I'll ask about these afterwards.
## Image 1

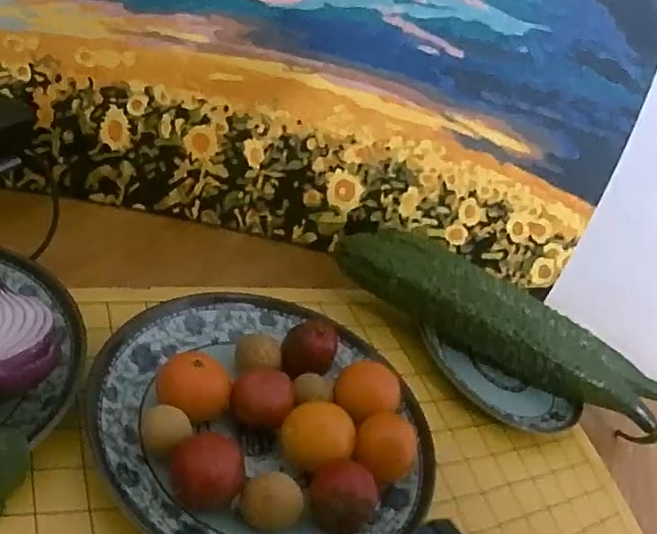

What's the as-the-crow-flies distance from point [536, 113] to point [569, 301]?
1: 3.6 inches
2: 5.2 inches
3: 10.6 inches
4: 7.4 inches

4

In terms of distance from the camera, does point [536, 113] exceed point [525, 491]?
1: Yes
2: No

1

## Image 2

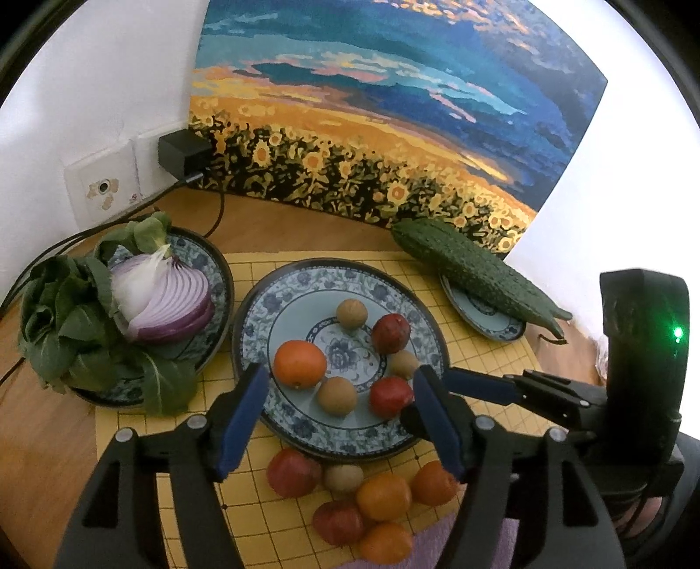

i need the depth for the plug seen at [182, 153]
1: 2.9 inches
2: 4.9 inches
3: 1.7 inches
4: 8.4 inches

4

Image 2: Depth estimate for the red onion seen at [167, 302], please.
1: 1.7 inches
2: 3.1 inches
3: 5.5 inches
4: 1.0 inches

3

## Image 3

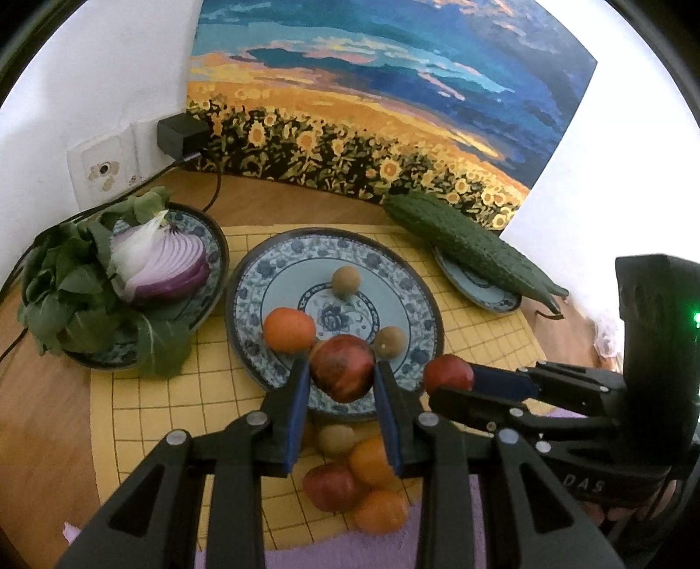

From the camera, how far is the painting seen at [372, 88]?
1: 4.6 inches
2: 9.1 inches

2

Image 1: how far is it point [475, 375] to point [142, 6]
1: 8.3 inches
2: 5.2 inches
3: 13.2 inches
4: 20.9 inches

3

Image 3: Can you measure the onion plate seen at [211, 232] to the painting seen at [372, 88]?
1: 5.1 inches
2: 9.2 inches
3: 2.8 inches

2

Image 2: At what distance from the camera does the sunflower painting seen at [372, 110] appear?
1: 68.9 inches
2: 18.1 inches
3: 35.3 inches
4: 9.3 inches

4

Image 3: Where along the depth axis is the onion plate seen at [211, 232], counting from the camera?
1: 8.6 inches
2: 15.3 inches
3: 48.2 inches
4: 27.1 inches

1

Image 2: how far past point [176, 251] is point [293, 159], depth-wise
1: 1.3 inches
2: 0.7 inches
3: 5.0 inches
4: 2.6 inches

4

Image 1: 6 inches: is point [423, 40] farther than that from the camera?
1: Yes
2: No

1

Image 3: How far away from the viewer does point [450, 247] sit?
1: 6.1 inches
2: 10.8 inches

2

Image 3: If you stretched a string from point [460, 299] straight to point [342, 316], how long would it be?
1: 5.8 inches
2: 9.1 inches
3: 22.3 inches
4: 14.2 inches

1

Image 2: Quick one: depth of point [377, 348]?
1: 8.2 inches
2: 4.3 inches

1

